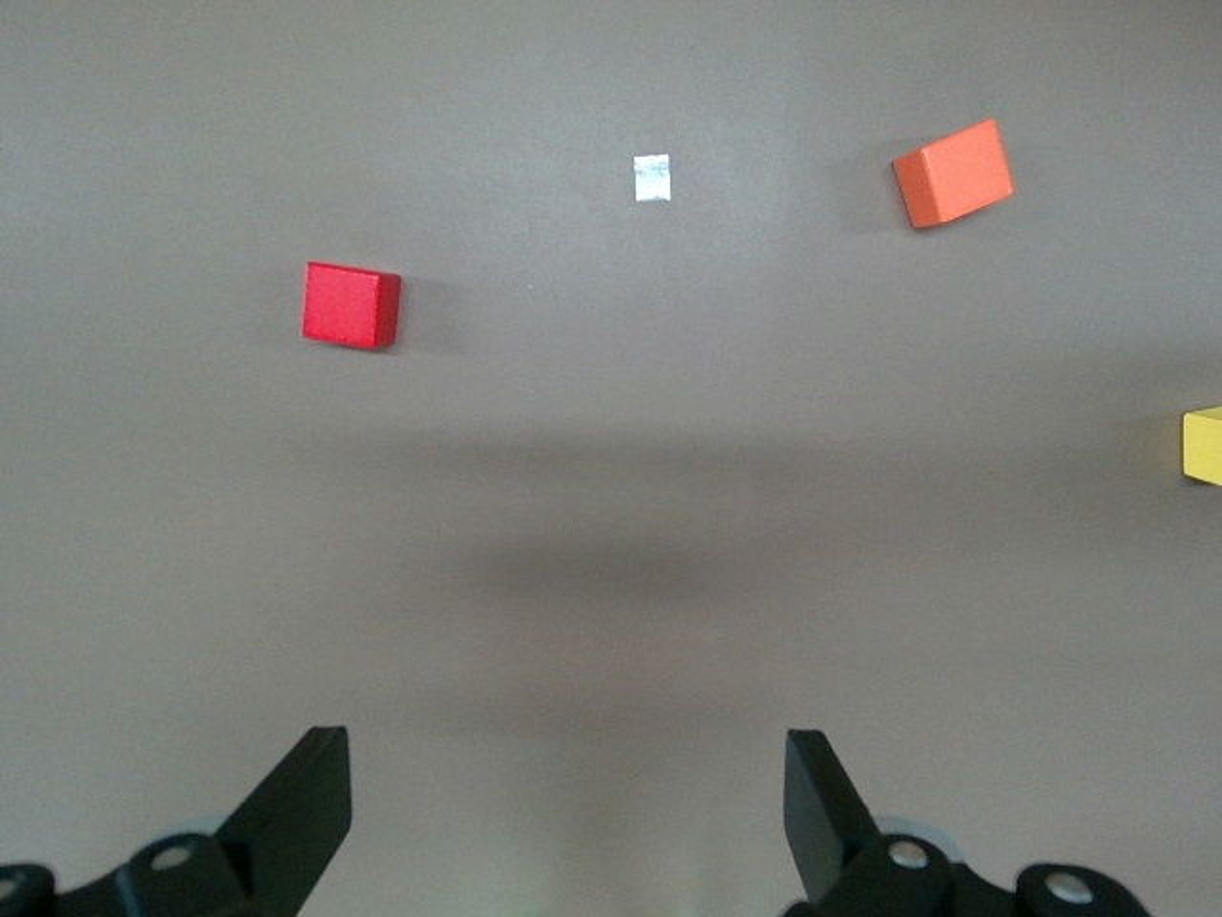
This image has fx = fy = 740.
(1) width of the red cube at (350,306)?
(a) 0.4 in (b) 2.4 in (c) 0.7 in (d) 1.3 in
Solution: (b)
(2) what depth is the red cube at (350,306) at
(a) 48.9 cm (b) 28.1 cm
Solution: (a)
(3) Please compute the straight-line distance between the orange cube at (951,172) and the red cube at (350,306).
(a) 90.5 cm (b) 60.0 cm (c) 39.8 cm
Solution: (c)
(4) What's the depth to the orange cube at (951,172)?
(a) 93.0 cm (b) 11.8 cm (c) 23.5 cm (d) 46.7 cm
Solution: (d)
